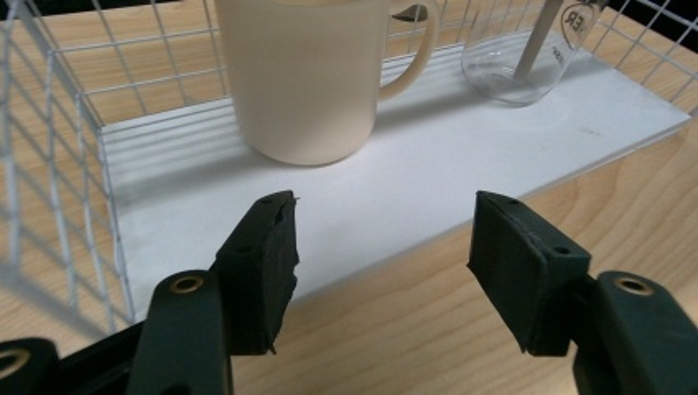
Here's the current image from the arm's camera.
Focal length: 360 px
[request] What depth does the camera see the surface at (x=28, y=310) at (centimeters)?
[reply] 16.2 cm
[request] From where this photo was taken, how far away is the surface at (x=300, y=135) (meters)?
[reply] 0.189 m
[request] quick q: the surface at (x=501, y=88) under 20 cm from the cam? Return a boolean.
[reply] false
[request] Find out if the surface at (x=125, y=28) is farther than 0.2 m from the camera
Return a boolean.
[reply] true
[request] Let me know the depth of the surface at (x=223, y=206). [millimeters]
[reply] 189 mm
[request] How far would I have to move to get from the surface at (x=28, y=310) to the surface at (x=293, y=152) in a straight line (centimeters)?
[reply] 14.3 cm
